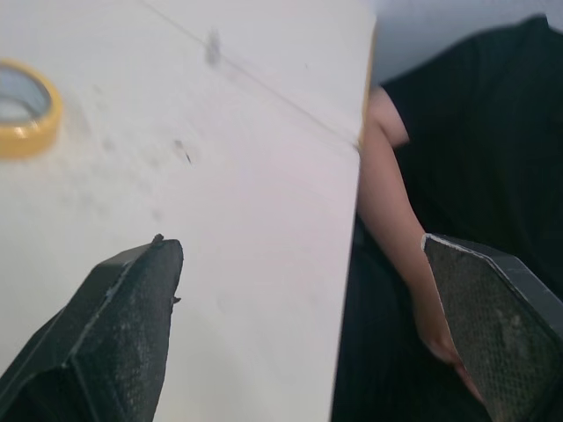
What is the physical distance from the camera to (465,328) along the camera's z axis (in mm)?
81

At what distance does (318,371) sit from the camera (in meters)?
0.19

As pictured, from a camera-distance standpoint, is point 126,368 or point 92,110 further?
point 92,110

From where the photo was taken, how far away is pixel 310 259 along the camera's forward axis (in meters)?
0.23

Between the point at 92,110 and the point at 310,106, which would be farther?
the point at 310,106

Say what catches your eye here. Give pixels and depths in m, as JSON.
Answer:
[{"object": "forearm", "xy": [396, 211], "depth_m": 0.469}, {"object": "tape roll", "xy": [22, 105], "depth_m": 0.170}]

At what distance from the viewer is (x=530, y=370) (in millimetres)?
61

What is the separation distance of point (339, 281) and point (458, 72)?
42.3 cm

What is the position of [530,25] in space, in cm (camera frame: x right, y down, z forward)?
(38.0, -28.2, 52.5)

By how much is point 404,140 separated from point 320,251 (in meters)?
0.38

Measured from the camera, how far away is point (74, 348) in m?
0.06

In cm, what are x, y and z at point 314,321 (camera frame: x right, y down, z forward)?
(1.9, 6.6, 20.7)

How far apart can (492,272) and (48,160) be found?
19.6 centimetres

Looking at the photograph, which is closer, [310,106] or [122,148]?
[122,148]

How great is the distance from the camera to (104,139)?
0.20 m

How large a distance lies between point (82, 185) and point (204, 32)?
0.19 m

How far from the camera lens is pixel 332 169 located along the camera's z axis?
29.8 centimetres

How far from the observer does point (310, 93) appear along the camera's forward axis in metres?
0.34
